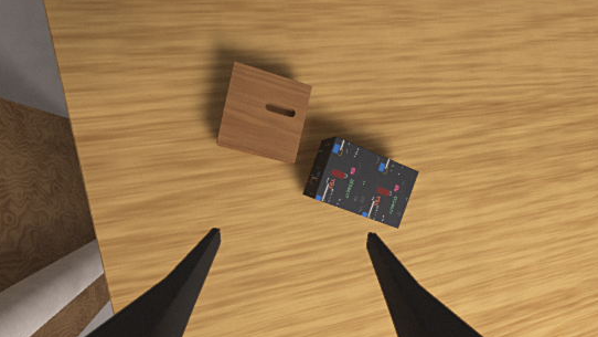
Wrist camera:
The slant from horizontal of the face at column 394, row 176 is 0 degrees.
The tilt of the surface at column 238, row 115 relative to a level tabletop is 0 degrees.
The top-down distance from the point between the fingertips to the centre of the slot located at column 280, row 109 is 8.7 centimetres.
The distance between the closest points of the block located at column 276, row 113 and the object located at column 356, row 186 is 2.7 centimetres.
